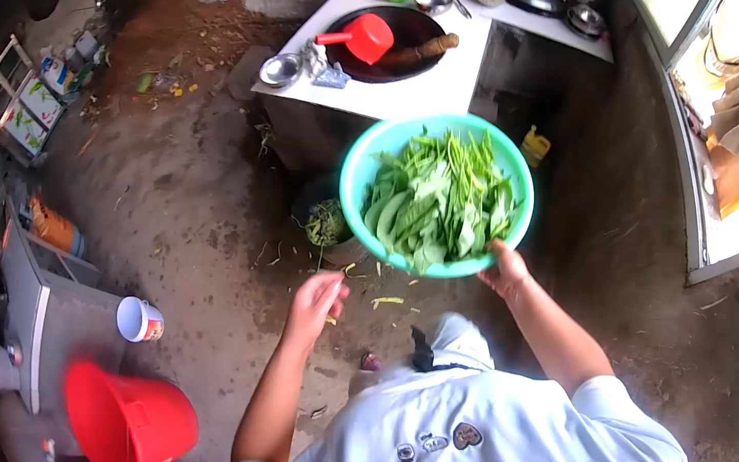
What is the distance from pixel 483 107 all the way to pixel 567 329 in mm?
1449

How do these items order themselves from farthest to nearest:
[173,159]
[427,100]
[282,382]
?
[173,159] > [427,100] > [282,382]

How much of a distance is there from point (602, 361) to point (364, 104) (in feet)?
2.72

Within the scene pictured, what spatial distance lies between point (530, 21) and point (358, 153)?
1033 millimetres

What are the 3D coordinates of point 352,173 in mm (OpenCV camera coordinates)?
(-34, -111, 609)

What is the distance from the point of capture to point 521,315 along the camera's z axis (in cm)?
42.9

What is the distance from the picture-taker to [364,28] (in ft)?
2.96

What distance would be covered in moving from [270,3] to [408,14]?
1499 mm

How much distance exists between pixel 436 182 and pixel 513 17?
38.81 inches

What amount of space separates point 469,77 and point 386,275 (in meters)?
0.93

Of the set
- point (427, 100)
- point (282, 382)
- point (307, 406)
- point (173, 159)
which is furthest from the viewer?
point (173, 159)

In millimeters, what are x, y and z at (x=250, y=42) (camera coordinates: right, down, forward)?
(-937, -1373, 1925)

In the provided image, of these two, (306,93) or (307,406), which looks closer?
(306,93)

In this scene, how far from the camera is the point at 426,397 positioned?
0.28 meters

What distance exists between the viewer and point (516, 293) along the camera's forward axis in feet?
1.46

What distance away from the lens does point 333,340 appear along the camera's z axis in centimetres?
134.2

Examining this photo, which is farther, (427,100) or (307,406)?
(307,406)

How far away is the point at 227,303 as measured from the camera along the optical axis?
1.46 m

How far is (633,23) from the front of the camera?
700 millimetres

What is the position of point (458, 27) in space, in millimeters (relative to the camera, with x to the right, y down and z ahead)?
(308, -734, 931)

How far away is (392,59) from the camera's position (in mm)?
997

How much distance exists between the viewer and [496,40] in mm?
1038
